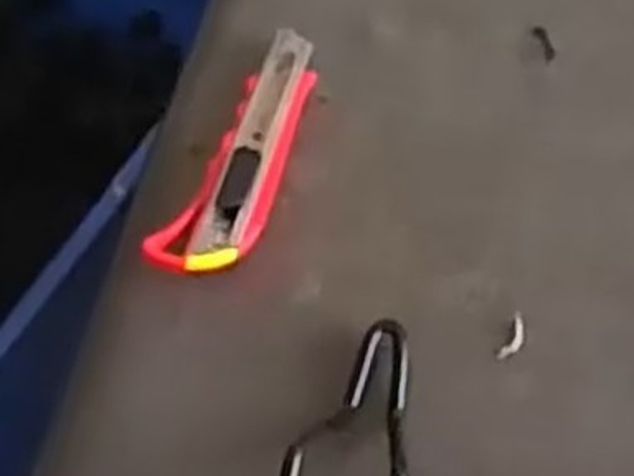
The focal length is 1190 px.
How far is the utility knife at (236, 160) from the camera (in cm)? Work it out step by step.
Edges: (310, 41), (166, 271)
Real span across the view ~ 13.4 cm
Span in the image = sqrt((310 - 166)**2 + (271 - 41)**2) = 271 px
Depth = focal length * real span / span in the image = 1190 * 13.4 / 271 = 58.8 cm
